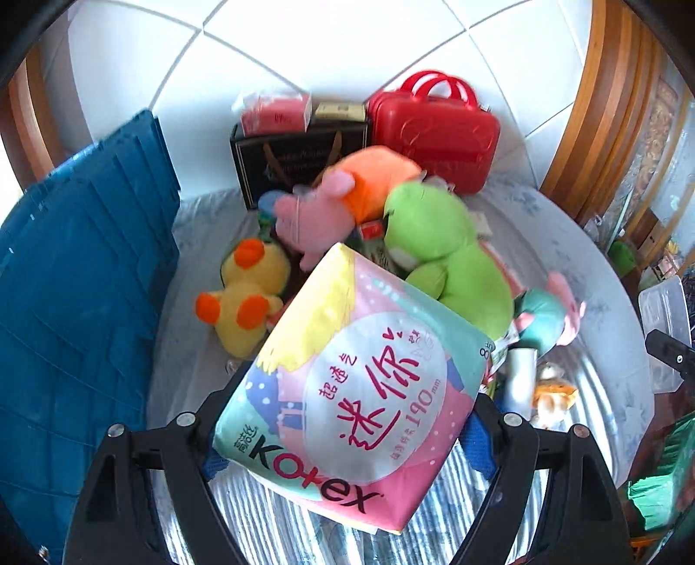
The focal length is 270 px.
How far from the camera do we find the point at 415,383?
3.31 inches

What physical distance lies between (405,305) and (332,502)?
71mm

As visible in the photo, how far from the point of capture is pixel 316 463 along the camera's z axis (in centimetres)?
6.8

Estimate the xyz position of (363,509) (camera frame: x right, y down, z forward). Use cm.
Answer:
(0.5, 6.6, 6.2)

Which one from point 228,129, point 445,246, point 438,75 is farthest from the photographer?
point 228,129

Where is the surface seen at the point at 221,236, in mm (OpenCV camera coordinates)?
(-272, -125, 528)

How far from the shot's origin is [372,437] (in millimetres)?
74

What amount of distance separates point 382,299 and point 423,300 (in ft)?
0.056

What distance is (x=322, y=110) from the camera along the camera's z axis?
0.423 m

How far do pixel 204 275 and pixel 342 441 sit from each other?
48.5 centimetres

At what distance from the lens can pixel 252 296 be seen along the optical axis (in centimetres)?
32.7

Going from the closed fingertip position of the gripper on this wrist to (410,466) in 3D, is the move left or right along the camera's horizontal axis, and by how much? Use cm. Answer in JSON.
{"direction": "right", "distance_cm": 2.1}

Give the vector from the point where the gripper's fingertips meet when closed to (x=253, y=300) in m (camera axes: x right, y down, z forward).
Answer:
(-0.117, -0.026, 0.193)

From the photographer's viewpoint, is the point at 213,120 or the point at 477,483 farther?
the point at 213,120

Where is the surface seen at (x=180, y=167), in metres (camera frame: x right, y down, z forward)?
(-0.401, -0.302, 0.500)

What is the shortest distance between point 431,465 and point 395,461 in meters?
0.013

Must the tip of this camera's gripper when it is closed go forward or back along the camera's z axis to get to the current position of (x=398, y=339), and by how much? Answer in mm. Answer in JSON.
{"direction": "back", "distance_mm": 42}

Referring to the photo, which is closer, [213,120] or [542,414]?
[542,414]

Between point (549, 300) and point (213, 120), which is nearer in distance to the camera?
point (549, 300)

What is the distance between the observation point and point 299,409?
0.248 feet

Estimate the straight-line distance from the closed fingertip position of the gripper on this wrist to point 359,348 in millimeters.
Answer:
48

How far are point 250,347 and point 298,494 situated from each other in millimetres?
289

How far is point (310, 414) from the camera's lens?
75 millimetres

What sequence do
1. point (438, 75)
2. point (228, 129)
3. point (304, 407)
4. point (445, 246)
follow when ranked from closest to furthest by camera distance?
point (304, 407) < point (445, 246) < point (438, 75) < point (228, 129)

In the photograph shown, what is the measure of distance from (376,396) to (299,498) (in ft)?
0.139

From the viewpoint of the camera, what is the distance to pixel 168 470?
47 millimetres

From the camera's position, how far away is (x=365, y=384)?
8.1 centimetres
